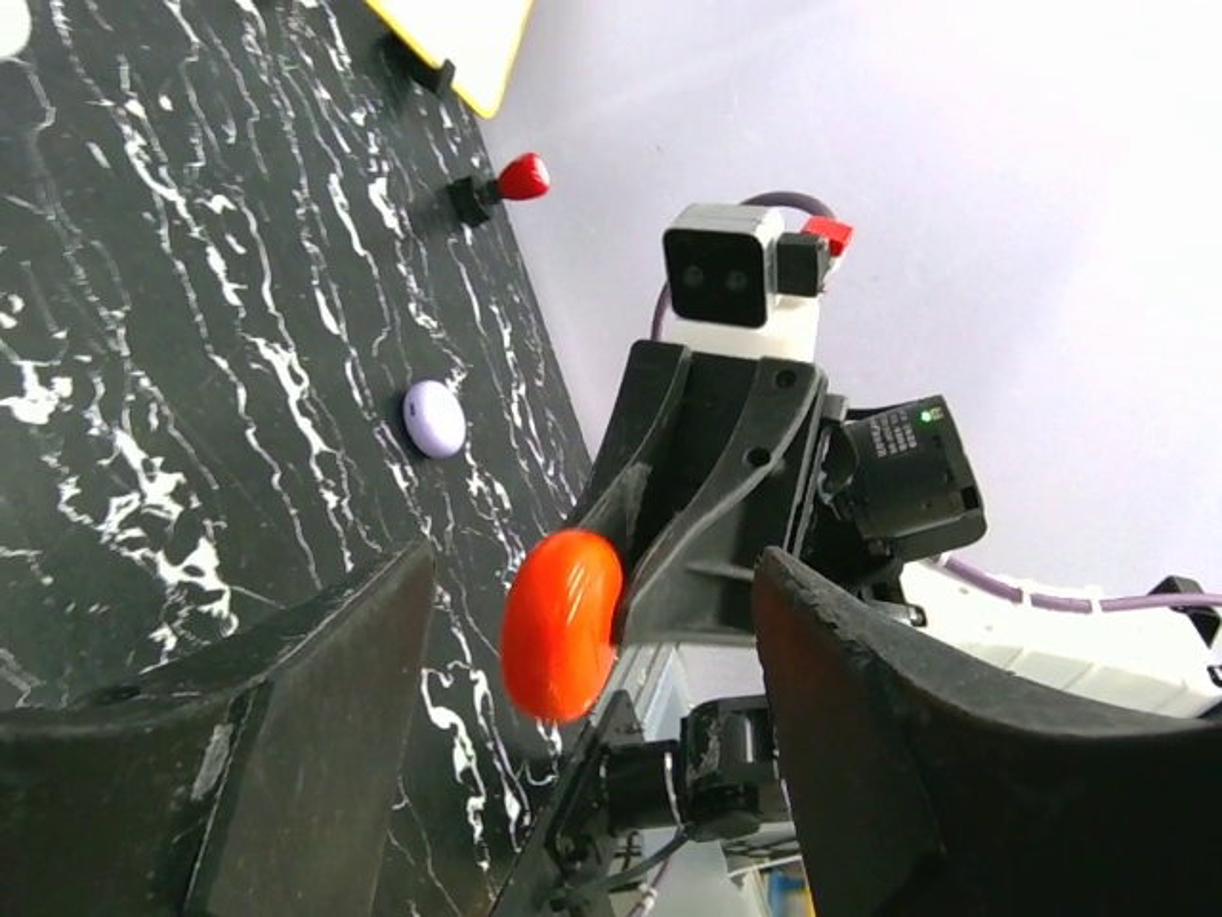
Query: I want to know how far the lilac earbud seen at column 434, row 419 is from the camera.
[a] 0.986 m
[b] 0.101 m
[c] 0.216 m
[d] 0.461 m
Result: d
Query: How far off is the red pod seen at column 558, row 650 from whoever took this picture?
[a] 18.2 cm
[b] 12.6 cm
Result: a
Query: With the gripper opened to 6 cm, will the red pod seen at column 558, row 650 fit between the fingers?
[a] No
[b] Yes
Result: b
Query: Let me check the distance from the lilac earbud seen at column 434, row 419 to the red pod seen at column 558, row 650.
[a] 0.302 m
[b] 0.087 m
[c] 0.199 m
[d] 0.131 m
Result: a
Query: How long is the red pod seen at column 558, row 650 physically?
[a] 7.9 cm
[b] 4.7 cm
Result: b
